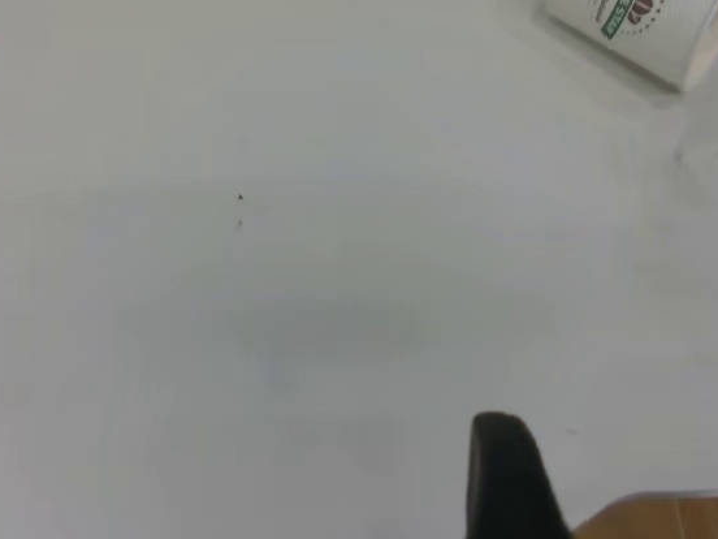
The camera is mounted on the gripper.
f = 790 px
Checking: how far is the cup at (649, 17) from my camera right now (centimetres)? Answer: 53.2 cm
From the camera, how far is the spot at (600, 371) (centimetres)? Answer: 48.9 cm
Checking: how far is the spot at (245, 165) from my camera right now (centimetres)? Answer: 56.9 cm
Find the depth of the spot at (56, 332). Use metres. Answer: 0.512 m
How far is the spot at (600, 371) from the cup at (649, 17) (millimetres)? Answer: 235 mm
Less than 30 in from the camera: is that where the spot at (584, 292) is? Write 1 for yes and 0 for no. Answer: 1
